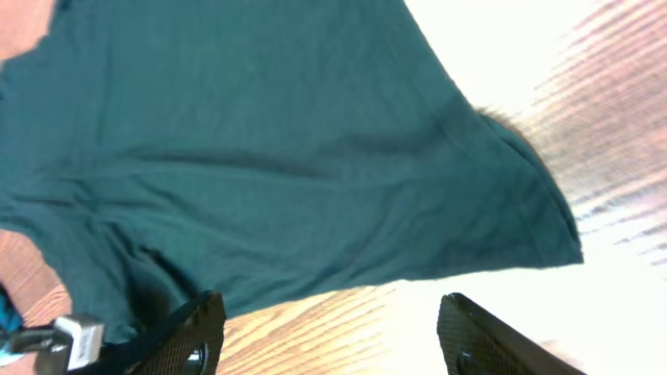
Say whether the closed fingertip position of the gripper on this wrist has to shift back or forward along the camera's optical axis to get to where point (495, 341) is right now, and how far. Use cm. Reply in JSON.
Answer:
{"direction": "back", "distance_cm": 3.0}

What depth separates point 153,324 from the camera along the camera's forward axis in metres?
0.429

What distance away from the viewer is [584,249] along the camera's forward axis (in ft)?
0.676

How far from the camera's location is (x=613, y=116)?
0.597 ft

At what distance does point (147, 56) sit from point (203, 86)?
7.1 cm

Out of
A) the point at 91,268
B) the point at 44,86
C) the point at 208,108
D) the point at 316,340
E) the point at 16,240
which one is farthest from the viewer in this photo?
the point at 16,240

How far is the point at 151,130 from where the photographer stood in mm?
336

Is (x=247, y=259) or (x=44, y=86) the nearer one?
(x=247, y=259)

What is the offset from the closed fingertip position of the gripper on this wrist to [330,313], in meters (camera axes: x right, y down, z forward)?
(0.000, 0.080, 0.211)

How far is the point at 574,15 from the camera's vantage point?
0.177 m

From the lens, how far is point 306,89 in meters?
0.253

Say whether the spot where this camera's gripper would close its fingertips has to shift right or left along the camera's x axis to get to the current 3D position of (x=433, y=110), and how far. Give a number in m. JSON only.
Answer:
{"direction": "right", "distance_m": 0.067}

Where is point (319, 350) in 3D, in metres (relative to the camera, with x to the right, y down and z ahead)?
(-0.011, 0.159, 0.325)

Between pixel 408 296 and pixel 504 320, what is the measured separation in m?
0.070

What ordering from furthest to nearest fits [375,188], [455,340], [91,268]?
[91,268]
[375,188]
[455,340]

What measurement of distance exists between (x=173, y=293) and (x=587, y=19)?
0.436 metres

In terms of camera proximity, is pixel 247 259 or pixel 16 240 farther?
pixel 16 240

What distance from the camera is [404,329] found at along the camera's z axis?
278 mm

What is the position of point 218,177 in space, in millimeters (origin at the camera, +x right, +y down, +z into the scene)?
(-105, -8, 315)

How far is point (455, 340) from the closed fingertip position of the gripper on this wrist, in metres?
0.033

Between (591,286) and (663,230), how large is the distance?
0.164 feet

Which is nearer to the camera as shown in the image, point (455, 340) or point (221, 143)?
point (455, 340)

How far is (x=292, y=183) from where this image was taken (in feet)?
0.927

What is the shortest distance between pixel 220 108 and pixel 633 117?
0.283 meters

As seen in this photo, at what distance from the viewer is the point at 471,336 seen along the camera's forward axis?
0.244ft

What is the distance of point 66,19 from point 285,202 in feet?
0.988

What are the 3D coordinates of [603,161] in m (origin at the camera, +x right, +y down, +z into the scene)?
(0.155, -0.014, 0.189)
